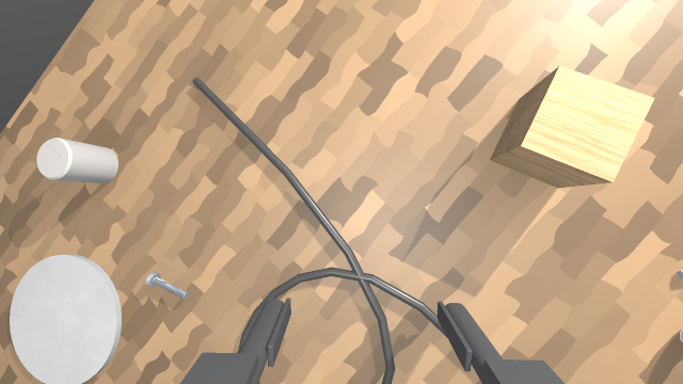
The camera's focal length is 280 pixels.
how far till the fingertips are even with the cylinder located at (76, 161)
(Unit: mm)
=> Looks like 34 millimetres.
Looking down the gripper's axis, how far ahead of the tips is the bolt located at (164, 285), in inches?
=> 1.3 inches along the approach axis.
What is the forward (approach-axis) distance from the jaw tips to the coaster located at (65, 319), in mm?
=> Close to 41 millimetres.
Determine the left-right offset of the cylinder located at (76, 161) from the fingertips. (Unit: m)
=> 0.187 metres left to line up with the cylinder located at (76, 161).
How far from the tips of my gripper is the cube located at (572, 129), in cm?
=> It measures 13.5 centimetres.
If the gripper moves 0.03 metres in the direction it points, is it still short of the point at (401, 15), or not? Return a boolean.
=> True
